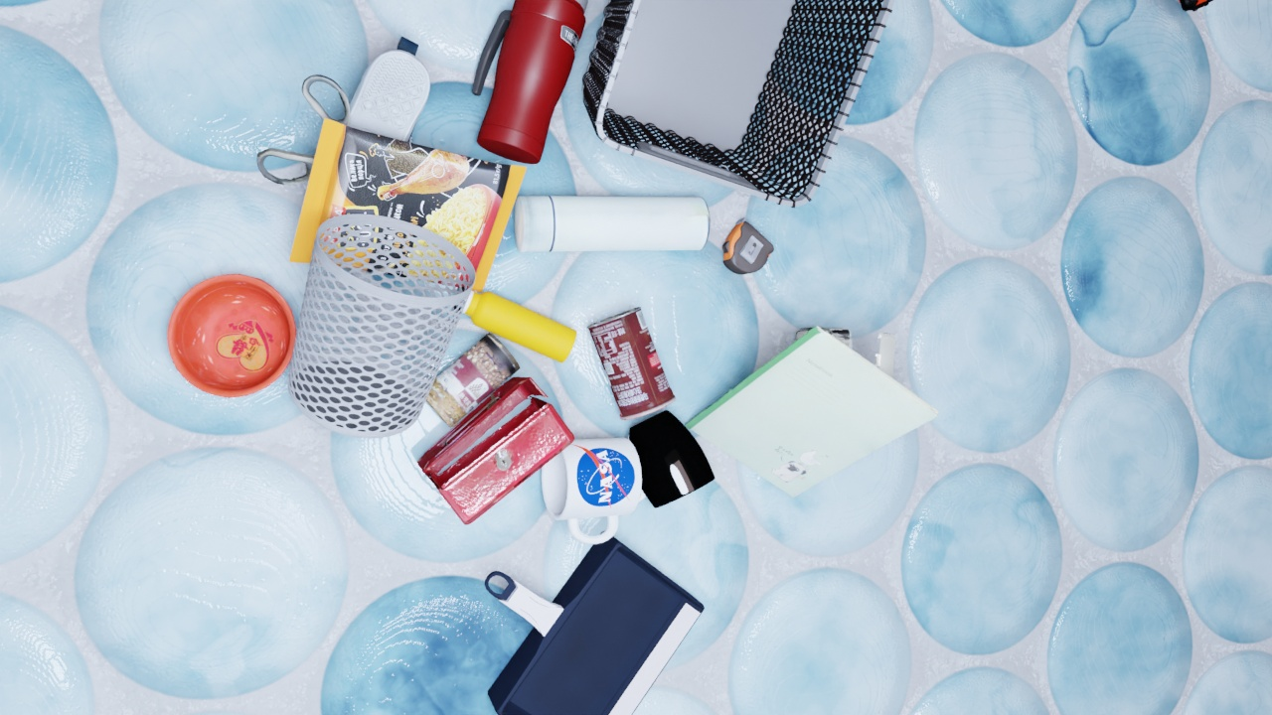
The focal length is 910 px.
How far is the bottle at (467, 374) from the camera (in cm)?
104.5
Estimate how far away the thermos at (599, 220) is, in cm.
108.9
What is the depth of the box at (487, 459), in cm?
102.0
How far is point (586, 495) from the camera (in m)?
1.015
